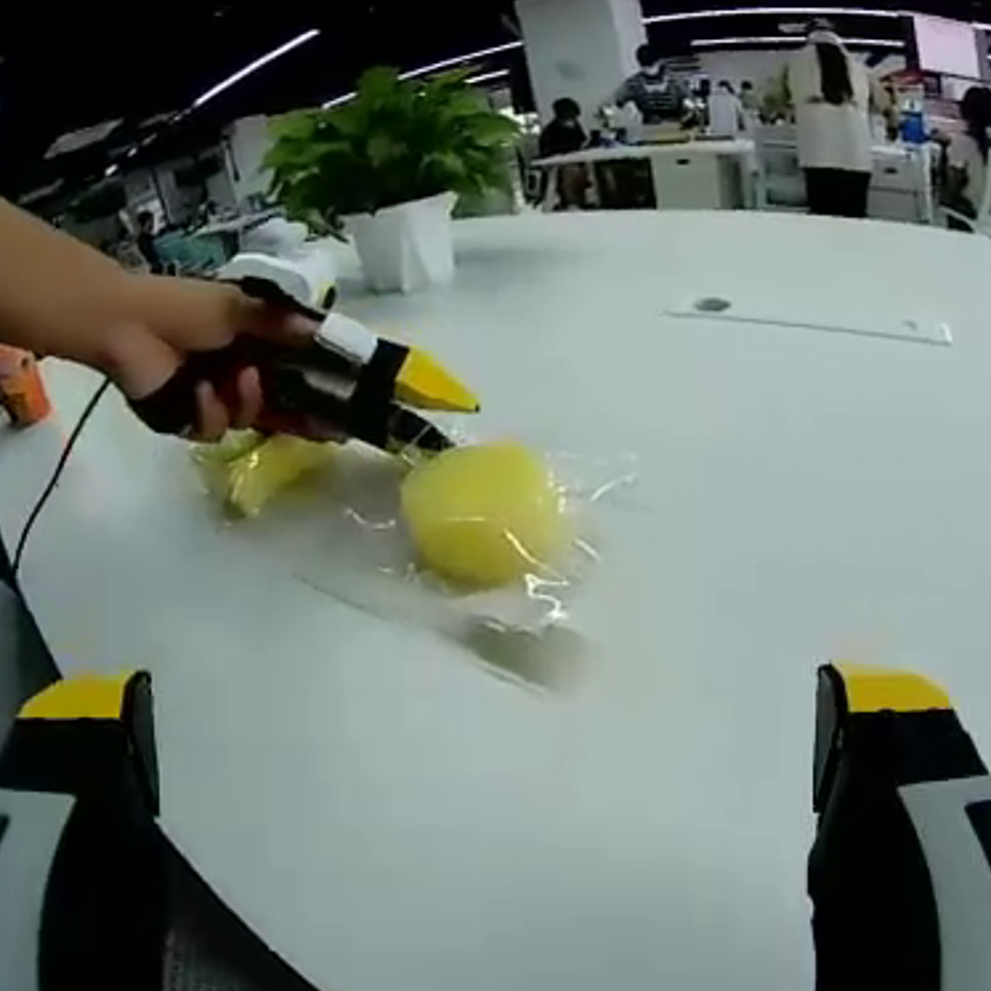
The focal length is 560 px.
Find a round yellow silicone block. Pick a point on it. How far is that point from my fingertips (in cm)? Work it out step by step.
Where the fingertips would meet: at (531, 658), depth ≈ 12.8 cm
Round yellow silicone block: at (484, 506), depth ≈ 25.9 cm
Ahead = object depth - fingertip depth = 25.9 - 12.8 = 13.1 cm
Right of the fingertips ≈ -1.1 cm
Down from the fingertips ≈ -2.0 cm
Straight-line distance = √(ahead² + right² + down²) = √(13.1² + (-1.1)² + (-2.0)²) = 13.3 cm
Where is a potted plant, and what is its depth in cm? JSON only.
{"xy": [378, 163], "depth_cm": 65.2}
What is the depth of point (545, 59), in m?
4.850
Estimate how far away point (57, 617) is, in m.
0.288
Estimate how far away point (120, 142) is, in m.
4.796
